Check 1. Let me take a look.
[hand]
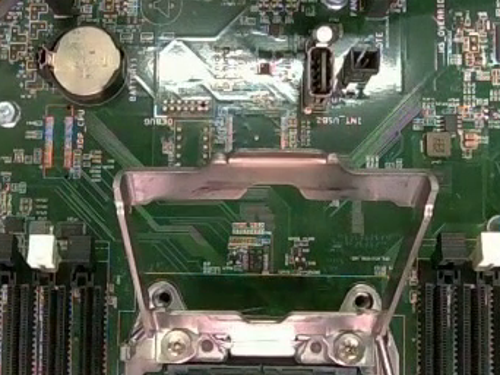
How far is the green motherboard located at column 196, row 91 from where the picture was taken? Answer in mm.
roughly 169 millimetres

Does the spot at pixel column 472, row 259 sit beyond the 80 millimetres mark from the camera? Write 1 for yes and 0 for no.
1

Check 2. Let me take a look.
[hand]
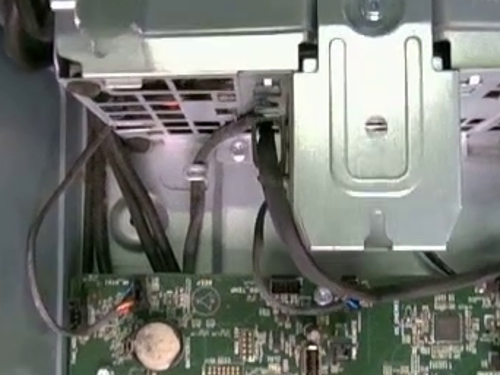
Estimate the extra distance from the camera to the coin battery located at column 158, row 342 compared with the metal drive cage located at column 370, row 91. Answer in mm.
roughly 67 millimetres

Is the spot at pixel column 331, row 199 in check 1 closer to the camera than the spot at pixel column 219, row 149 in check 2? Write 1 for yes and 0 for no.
1

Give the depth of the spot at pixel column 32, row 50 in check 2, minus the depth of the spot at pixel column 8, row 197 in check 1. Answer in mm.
35 millimetres

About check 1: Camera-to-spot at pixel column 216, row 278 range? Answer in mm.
roughly 161 millimetres

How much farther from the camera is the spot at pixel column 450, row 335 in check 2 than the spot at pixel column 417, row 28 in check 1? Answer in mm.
70 millimetres

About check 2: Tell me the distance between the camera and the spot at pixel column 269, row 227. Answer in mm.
roughly 264 millimetres

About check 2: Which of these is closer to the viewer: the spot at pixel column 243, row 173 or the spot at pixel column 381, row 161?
the spot at pixel column 381, row 161

